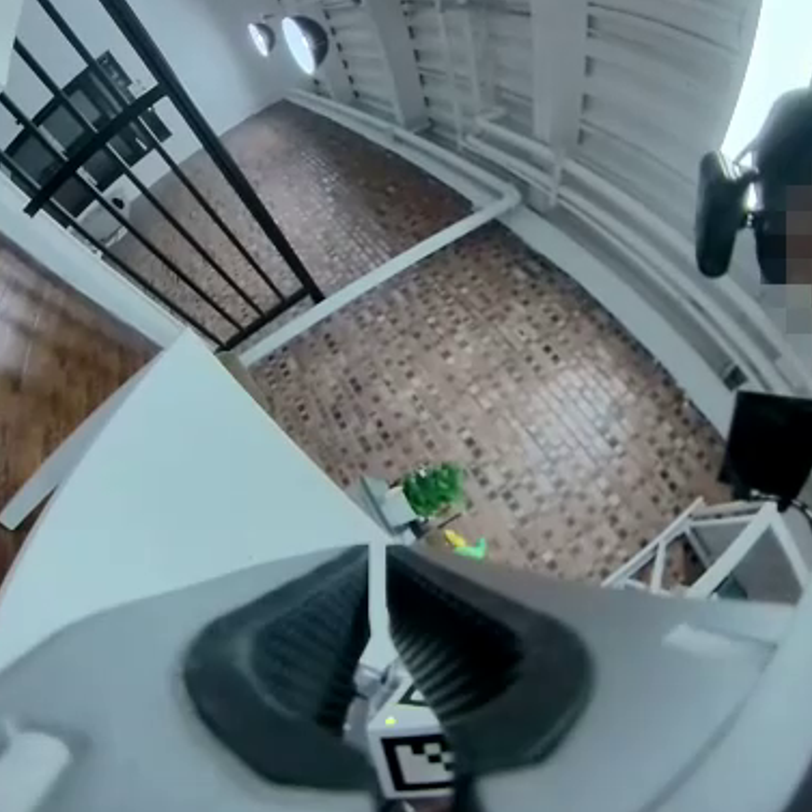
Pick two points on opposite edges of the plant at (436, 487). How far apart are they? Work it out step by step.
Actual size ≈ 18.5 cm
Edges: (409, 501), (463, 474)
Size in the image = √((463 - 409)² + (501 - 474)²) = 60 px
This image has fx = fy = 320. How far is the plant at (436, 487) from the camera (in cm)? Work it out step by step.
Distance from the camera = focal length · actual size / size in the image = 320 · 18.5 / 60 = 98.7 cm
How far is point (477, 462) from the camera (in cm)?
153.1
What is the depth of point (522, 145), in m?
1.612
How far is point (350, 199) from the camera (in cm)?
264.8
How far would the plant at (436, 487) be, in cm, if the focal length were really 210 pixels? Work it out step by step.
Distance from the camera = focal length · actual size / size in the image = 210 · 18.5 / 60 = 64.8 cm
